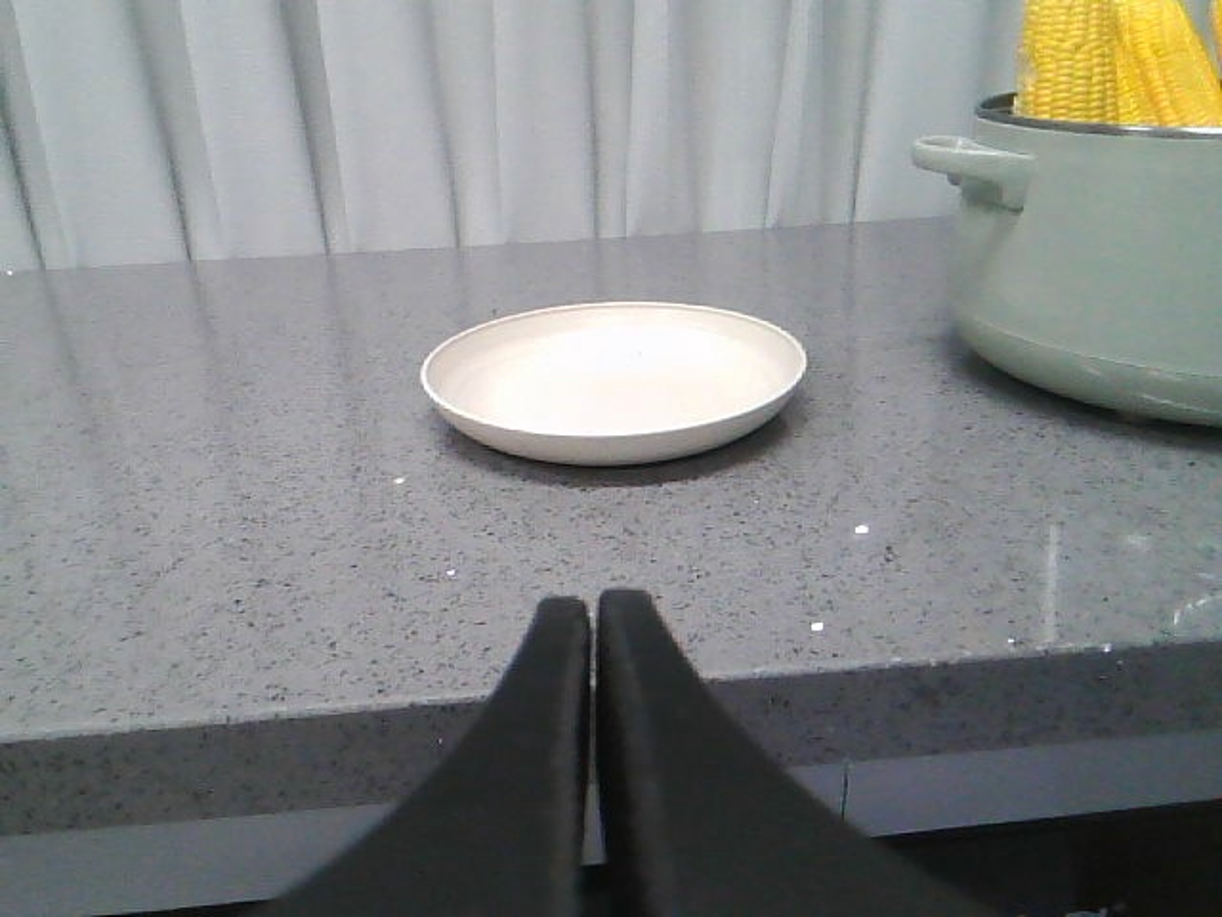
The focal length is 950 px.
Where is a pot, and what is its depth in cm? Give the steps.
Pixel: (1089, 228)
Opposite edges: (1067, 123), (1067, 394)
Span in the image = 394 - 123 = 271 px
Actual span ≈ 12.2 cm
Depth = focal length · actual span / span in the image = 950 · 12.2 / 271 = 42.8 cm
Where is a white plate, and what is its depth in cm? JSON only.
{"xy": [592, 383], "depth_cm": 52.2}
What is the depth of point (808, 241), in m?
0.841
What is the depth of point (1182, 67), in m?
0.513
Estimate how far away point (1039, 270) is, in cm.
43.8
